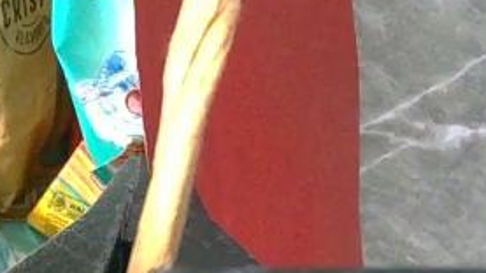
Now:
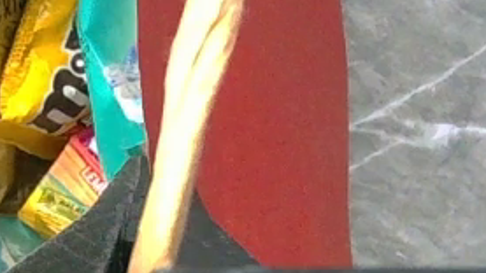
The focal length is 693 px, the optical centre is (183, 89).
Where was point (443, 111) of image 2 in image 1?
[454, 112]
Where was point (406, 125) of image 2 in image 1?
[416, 126]
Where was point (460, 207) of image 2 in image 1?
[472, 211]
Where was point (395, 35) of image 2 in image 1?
[405, 35]
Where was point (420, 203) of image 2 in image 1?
[431, 207]
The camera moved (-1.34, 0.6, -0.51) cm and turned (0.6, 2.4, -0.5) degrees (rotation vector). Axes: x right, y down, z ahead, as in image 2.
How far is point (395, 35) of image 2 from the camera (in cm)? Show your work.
Same point in image 1: (405, 35)
Lens distortion: small
With the camera's turn undone = (405, 35) rotated by (-0.6, -2.4, 0.5) degrees = (374, 45)
Disparity in x = 374 - 395 = -21 px
Pixels from centre = 374 - 183 = 191 px
Depth = (focal length · move right - pixels from centre · move ahead) / disparity = (693 · (-1.34) - 191 · (-0.51)) / (-21) = (-928.62 - (-97.41)) / (-21) = -831.21 / (-21) = 39.6 cm
